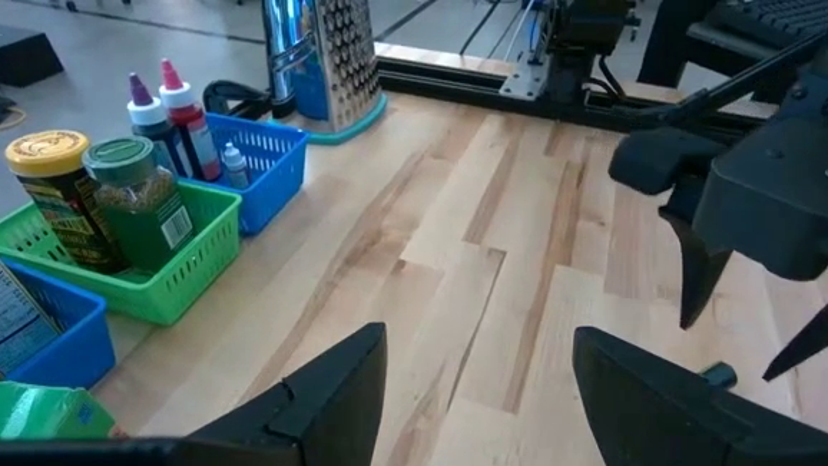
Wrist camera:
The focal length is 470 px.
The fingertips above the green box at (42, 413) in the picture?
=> yes
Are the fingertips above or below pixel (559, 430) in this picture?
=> above
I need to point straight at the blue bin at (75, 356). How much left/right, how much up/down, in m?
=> 0.23 left, 0.09 down
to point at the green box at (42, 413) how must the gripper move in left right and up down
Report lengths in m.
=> 0.15 left, 0.05 down
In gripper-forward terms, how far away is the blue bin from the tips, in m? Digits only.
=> 0.15
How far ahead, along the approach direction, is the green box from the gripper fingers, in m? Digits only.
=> 0.04
